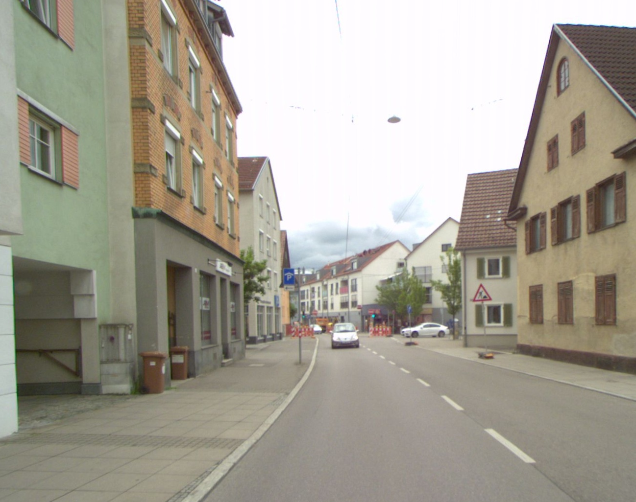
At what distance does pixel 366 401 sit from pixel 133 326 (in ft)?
18.4

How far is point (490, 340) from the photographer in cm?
2228

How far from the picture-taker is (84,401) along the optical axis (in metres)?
9.86

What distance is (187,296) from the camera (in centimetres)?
1326

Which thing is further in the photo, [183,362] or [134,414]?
[183,362]

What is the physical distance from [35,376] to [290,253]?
5254 cm

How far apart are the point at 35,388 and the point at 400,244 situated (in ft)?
232

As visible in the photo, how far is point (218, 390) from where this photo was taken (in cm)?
1144

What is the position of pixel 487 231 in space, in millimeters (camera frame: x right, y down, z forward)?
(9434, -1086, 24103)

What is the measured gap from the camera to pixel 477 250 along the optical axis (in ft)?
75.4

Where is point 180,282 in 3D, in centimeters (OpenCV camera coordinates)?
(-381, 97, 1335)

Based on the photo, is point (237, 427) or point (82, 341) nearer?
point (237, 427)

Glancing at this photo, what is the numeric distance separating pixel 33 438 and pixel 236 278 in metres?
12.3

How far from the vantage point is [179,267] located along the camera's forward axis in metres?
12.4

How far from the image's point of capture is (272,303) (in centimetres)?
3751

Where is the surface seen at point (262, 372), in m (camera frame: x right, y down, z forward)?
(-1.81, 4.15, 15.00)

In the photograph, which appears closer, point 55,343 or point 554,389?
point 554,389

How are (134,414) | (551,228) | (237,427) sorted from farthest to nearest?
1. (551,228)
2. (134,414)
3. (237,427)

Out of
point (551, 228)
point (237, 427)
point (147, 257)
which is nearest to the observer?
point (237, 427)

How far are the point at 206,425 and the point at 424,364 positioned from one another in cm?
1054

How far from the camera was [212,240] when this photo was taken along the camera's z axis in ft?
53.5

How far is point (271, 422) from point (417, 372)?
746cm

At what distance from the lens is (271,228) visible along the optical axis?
128 ft
